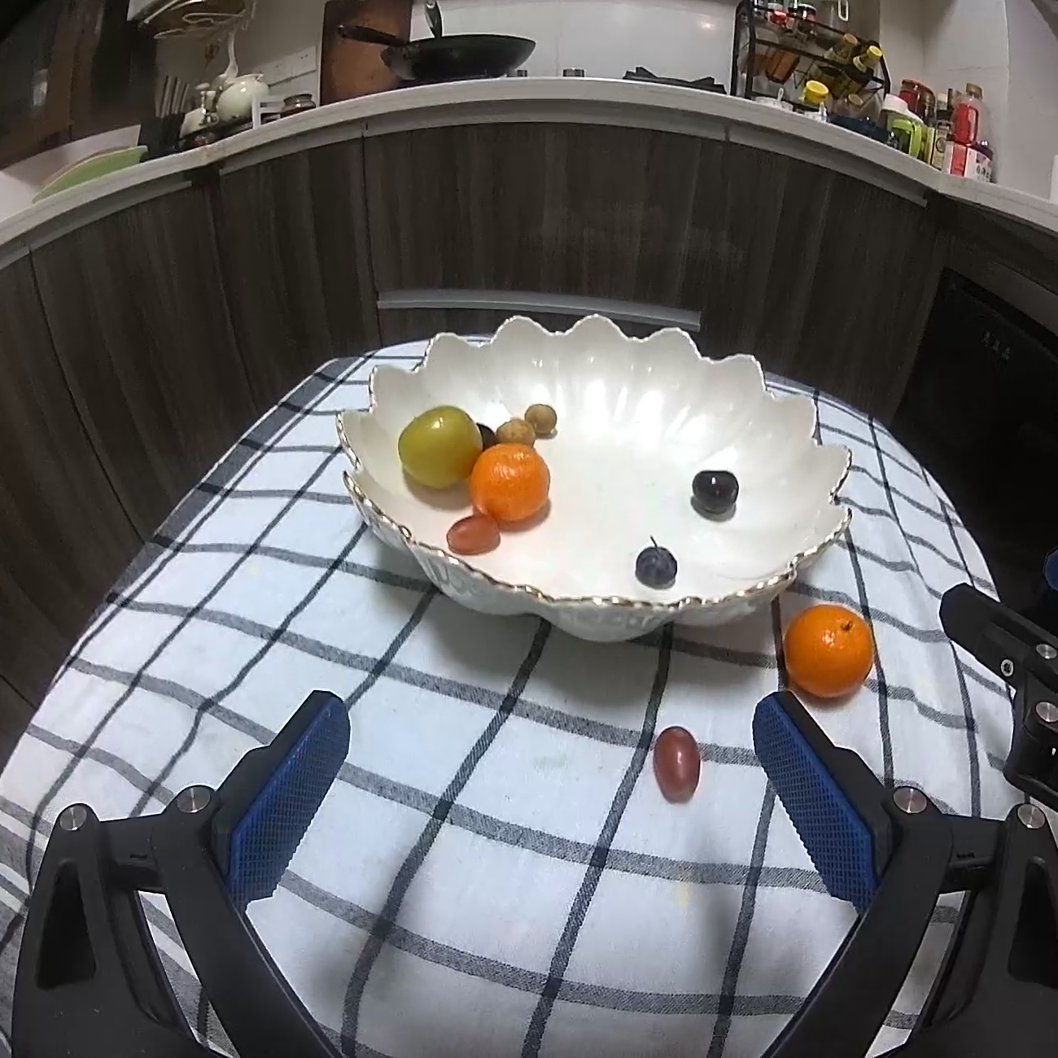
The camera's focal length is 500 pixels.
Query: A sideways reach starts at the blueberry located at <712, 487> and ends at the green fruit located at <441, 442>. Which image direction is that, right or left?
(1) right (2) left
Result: 2
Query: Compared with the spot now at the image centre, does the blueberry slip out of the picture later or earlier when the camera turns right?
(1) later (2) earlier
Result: 1
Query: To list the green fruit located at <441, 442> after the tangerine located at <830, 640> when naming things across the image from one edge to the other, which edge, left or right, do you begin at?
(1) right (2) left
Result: 1
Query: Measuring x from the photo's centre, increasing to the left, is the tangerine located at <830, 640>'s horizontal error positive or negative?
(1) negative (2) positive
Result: 1
